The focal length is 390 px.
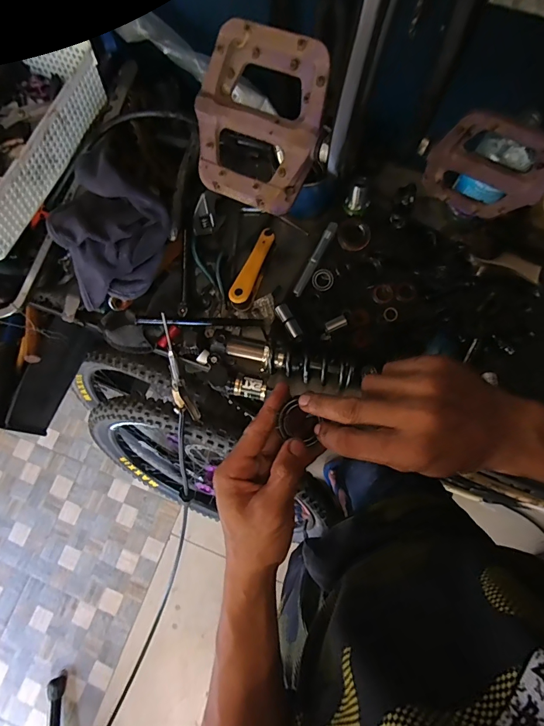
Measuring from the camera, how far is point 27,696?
123.4 centimetres

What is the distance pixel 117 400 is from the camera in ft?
2.793

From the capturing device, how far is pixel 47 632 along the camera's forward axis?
127.1 centimetres

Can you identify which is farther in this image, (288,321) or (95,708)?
(95,708)

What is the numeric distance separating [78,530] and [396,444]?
1430 millimetres

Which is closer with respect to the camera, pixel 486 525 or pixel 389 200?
pixel 389 200

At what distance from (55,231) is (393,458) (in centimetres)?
48.2

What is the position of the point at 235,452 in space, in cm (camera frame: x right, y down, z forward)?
(-3.1, 7.6, 32.7)

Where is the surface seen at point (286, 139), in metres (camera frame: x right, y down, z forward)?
(0.010, -0.156, 0.270)

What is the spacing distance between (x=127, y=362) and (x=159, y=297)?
295 millimetres

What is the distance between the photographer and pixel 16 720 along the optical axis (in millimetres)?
1208

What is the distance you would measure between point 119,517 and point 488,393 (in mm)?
1371

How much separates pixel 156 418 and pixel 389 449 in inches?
24.07

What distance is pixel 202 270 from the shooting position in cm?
57.5

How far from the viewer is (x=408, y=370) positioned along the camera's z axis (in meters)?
0.292

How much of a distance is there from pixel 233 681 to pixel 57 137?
646mm

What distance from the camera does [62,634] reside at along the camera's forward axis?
1.265 metres

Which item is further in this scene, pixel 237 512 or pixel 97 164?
pixel 97 164

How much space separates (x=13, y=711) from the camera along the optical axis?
1219mm

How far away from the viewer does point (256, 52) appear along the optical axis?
0.884 ft

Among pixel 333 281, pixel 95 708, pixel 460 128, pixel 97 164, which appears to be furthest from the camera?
pixel 95 708

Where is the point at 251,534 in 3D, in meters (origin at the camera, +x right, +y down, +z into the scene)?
(-0.016, 0.135, 0.305)

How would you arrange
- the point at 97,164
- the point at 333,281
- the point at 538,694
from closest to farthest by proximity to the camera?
the point at 538,694
the point at 97,164
the point at 333,281
